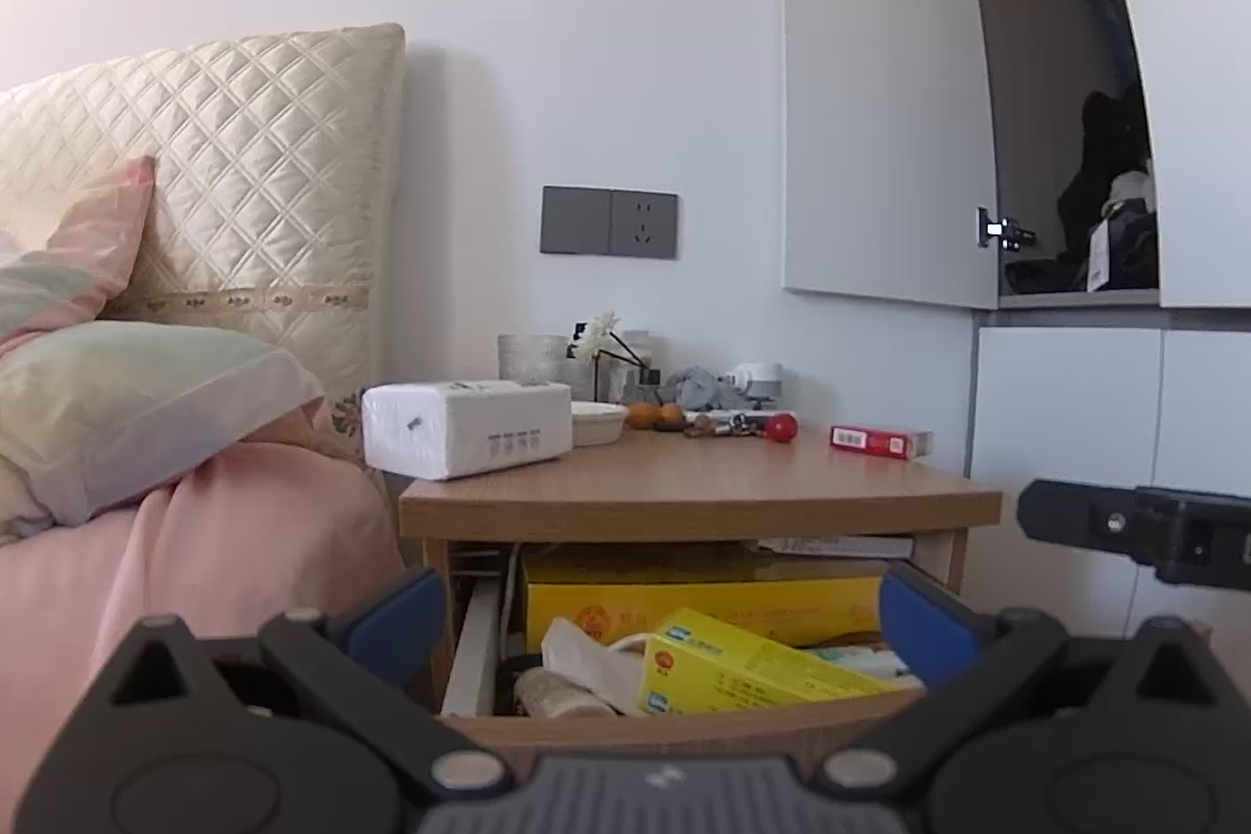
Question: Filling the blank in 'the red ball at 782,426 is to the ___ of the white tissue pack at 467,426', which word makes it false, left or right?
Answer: left

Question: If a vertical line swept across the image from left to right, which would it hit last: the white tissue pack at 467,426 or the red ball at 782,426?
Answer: the red ball

